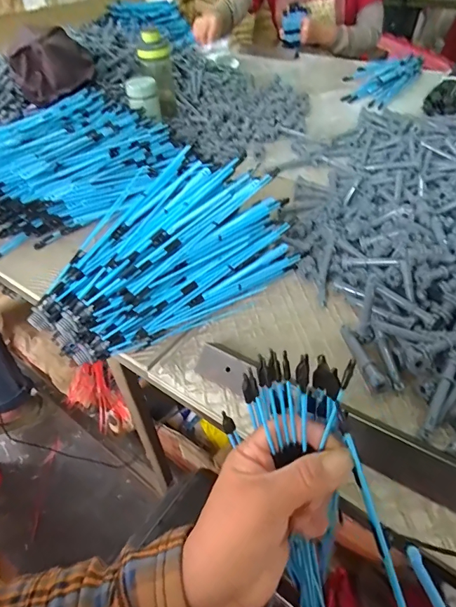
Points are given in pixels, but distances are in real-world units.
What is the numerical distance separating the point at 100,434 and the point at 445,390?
93.1cm

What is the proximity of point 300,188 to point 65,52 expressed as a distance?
603 millimetres

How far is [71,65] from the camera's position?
34.80 inches

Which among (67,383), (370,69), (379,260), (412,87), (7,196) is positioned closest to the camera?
(379,260)

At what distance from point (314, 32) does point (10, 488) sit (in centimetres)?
170.7

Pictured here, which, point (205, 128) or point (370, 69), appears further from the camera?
point (370, 69)

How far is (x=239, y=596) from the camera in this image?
0.228 metres

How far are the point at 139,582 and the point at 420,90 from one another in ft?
4.173

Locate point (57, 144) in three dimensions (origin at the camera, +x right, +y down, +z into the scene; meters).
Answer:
(-0.300, -0.280, 0.699)

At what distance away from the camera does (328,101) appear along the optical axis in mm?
1006

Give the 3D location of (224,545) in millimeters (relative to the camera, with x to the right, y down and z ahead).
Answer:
(-2, 136, 224)

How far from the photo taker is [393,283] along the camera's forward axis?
19.28 inches

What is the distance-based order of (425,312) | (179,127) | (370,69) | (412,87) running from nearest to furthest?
(425,312) → (179,127) → (370,69) → (412,87)

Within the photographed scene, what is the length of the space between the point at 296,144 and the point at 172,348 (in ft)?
1.870

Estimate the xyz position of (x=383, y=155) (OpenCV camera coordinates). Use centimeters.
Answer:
(29.2, -27.7, 74.9)

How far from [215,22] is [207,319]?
105.0 cm

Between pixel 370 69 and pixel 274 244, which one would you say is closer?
pixel 274 244

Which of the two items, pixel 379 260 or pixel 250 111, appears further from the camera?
pixel 250 111

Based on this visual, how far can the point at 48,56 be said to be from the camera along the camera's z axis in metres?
0.851

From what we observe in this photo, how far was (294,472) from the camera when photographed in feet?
0.773

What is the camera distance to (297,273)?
55.7 centimetres

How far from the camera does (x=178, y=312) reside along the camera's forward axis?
0.473 m

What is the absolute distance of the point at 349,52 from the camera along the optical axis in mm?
1410
